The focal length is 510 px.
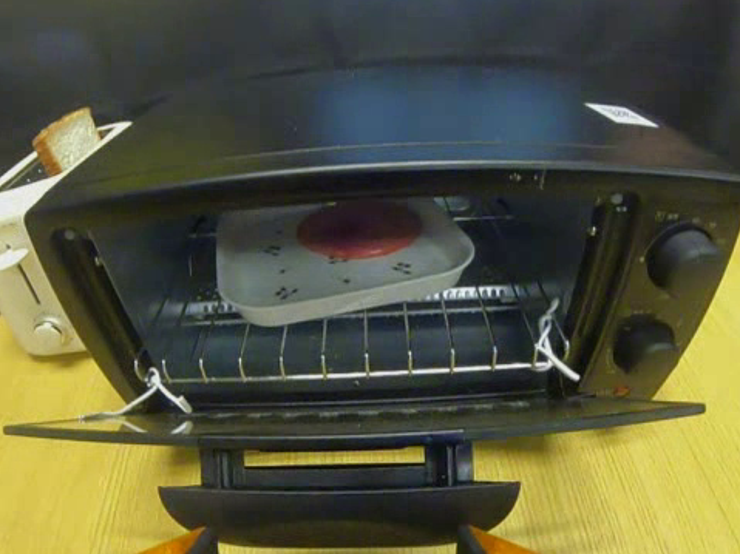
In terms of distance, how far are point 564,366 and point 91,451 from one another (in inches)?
12.09

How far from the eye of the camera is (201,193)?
0.620ft

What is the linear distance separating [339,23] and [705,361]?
1.890ft

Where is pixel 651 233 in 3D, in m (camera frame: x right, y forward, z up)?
(0.125, 0.202, 0.026)

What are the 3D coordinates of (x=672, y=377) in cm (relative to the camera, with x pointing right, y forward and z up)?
(22.4, 31.9, -7.6)

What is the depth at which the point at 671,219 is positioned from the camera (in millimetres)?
198

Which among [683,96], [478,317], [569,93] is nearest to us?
[569,93]

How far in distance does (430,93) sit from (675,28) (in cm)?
60.6

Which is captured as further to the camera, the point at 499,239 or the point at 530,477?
the point at 499,239

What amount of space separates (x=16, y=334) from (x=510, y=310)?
0.395m

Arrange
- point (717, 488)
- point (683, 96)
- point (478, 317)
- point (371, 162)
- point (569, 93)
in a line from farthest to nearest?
point (683, 96) → point (478, 317) → point (569, 93) → point (717, 488) → point (371, 162)

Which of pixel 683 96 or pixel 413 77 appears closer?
pixel 413 77

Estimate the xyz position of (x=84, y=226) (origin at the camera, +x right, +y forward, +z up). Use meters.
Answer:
(-0.122, 0.194, 0.029)

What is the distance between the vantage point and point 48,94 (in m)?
0.537

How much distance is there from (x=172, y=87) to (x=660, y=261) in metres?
0.597

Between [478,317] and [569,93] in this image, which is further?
[478,317]

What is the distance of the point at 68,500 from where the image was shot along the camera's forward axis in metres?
0.251

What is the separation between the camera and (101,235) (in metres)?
0.214

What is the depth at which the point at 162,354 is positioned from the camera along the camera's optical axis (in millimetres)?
285

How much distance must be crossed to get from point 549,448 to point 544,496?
38mm

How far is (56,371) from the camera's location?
1.165 ft

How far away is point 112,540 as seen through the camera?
0.228 m

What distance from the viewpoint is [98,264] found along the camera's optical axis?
0.214 m
